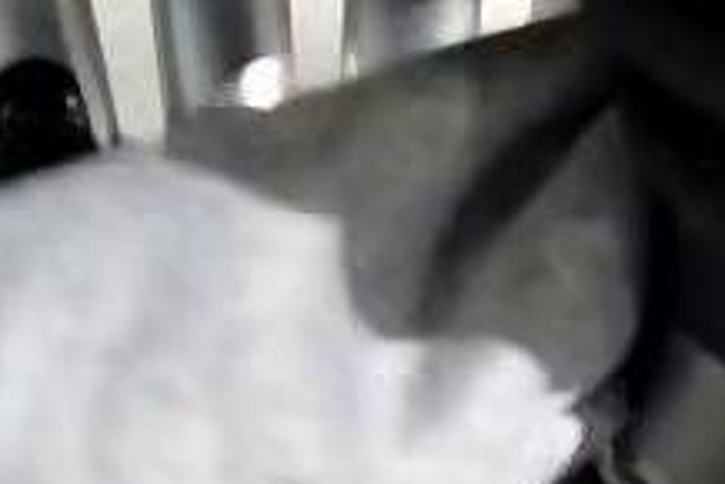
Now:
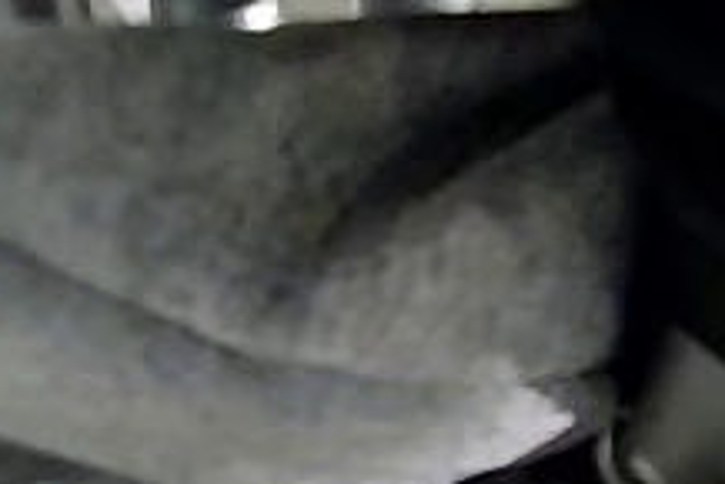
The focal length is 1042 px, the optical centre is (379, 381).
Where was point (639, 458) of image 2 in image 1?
on the gripper
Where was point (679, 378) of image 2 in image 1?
on the gripper
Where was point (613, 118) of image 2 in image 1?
on the gripper
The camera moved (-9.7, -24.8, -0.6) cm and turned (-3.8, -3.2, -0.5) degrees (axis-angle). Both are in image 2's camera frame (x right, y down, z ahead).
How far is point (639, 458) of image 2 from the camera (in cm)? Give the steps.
Match in image 1: it moves with the camera, so can't triangulate
Depth by eye: about 9.6 cm
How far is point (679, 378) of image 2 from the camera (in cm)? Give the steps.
Match in image 1: it moves with the camera, so can't triangulate
Depth by eye: about 8.9 cm
